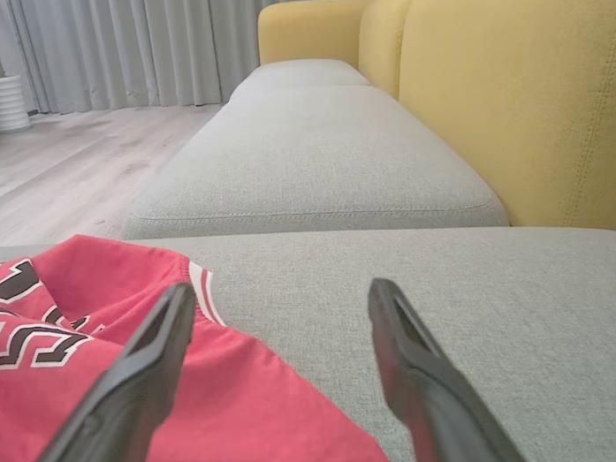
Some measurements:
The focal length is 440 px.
range the yellow backrest @ column 594, row 84 to point column 146, row 432 (cm): 59.6
camera range to point column 317, row 253 (cm): 38.8
viewer distance to the yellow backrest @ column 594, row 84 (cm): 51.4
farther target (point column 142, row 89, point column 271, row 14): point column 142, row 89
point column 315, row 342 camera range (cm): 26.6
